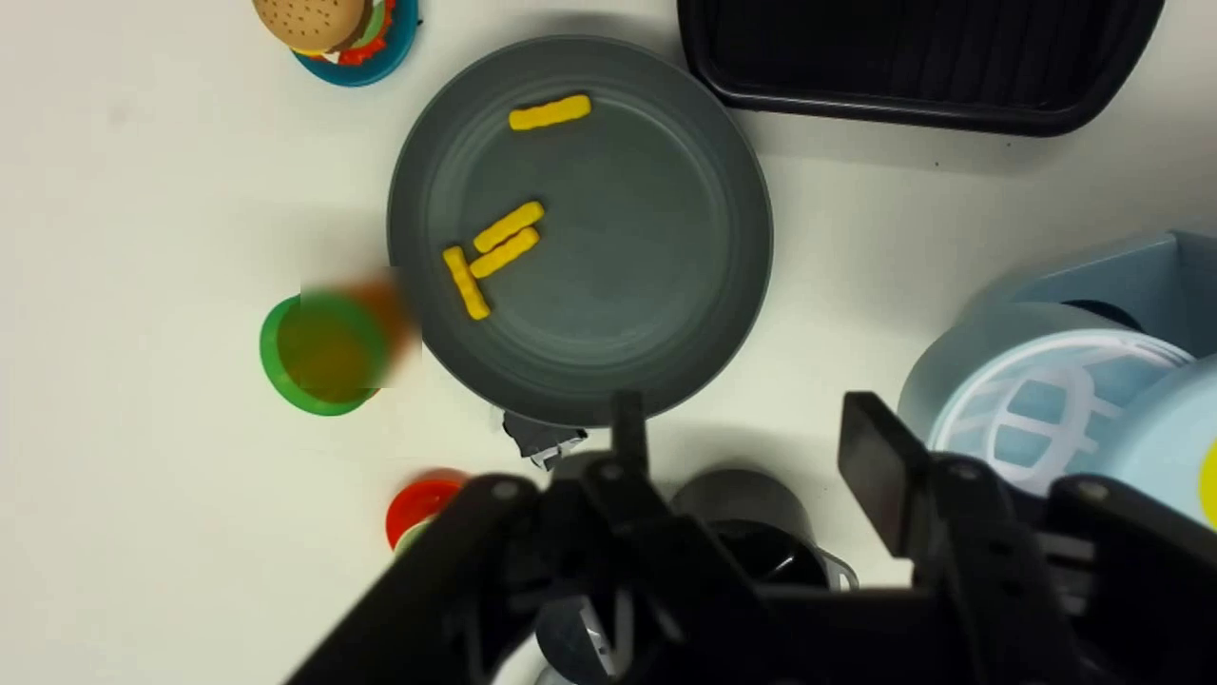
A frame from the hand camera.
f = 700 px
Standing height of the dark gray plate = 0.028 m
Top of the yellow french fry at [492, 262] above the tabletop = 0.018 m
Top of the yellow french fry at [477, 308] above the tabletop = 0.019 m
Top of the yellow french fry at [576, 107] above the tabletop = 0.016 m
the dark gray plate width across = 0.250 m
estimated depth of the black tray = 0.403 m
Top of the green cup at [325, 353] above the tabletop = 0.091 m
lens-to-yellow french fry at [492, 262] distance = 0.479 m
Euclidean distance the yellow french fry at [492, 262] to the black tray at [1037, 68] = 0.352 m
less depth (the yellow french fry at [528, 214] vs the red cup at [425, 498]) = the yellow french fry
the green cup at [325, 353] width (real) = 0.083 m
